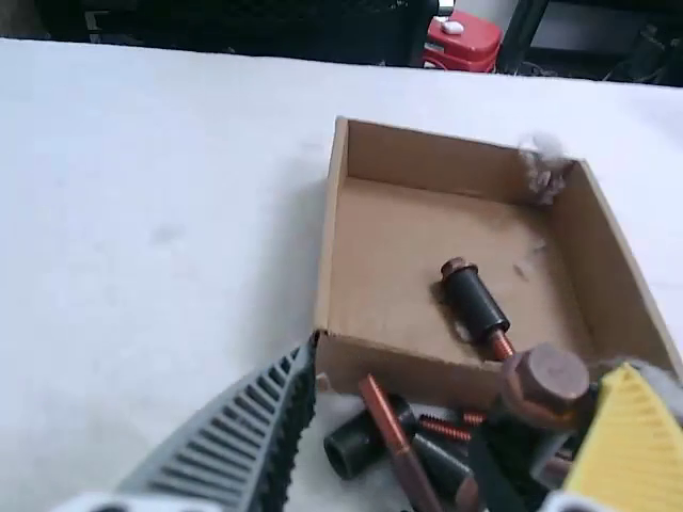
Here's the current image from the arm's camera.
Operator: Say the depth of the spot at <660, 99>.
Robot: Roughly 50.5 centimeters.
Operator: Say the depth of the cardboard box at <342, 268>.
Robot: Roughly 26.3 centimeters.
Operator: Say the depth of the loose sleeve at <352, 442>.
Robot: Roughly 19.3 centimeters.
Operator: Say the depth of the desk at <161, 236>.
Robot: Roughly 26.9 centimeters.
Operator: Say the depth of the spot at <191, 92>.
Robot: Roughly 38.7 centimeters.
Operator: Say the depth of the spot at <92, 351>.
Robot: Roughly 21.4 centimeters.
